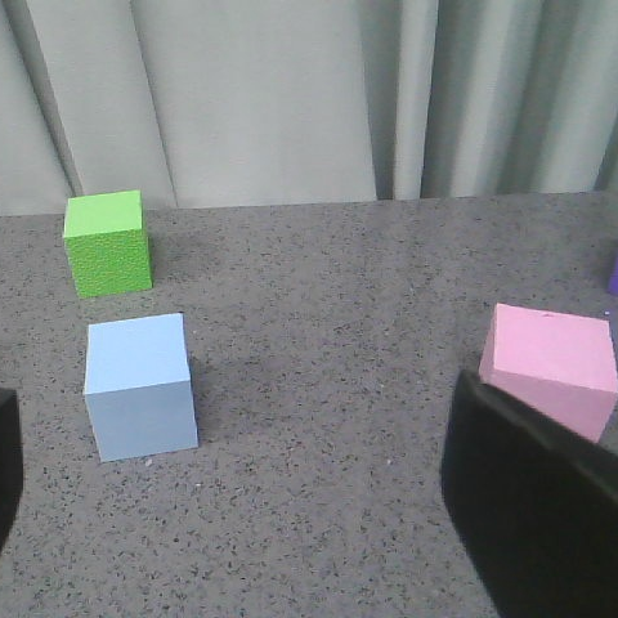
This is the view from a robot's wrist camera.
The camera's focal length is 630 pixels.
So the gripper opens to 29 millimeters. Is the green cube @ (104, 232) narrow enough for it?
(1) Yes
(2) No
2
Please say which way the green cube @ (104, 232) must be moved horizontally for it to be centred in this photo.
(1) right
(2) left
1
